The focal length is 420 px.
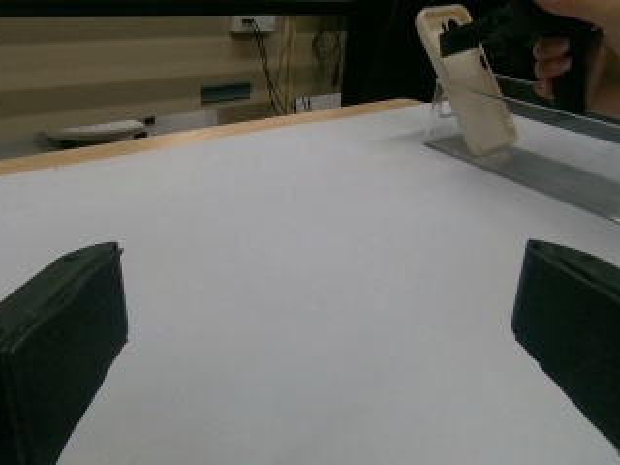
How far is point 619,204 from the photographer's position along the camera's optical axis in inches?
15.35

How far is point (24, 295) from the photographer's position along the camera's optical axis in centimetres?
6.7

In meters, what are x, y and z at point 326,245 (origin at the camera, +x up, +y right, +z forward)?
(-0.009, 0.011, 0.298)

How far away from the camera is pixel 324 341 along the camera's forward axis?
0.718 ft

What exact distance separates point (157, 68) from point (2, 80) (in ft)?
1.501

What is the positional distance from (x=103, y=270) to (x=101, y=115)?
57.89 inches

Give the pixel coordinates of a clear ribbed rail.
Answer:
(578,190)

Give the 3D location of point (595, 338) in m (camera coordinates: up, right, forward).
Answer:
(-0.018, 0.050, 0.078)

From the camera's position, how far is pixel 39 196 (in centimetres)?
32.1

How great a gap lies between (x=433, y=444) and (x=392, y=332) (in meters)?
0.064

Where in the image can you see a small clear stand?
(444,109)

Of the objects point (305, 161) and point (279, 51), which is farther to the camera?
point (279, 51)

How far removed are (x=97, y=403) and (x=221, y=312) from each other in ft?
0.251

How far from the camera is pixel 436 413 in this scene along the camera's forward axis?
189 millimetres

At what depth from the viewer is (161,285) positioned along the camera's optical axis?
0.799 ft

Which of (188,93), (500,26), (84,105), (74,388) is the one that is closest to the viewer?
(74,388)

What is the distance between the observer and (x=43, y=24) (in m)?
1.118

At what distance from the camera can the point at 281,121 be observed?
584mm

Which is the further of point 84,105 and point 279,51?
point 279,51
